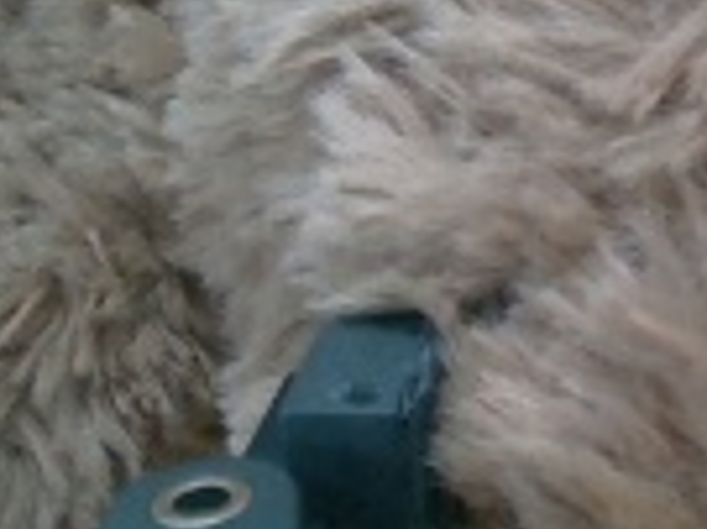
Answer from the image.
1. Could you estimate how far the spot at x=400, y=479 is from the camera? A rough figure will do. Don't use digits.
Seven centimetres
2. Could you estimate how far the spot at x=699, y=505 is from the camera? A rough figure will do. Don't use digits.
Seven centimetres
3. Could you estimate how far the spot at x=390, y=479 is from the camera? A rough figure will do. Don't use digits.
Seven centimetres
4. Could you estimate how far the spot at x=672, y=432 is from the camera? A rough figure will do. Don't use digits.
Seven centimetres
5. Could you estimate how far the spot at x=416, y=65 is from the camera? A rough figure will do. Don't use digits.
Nine centimetres
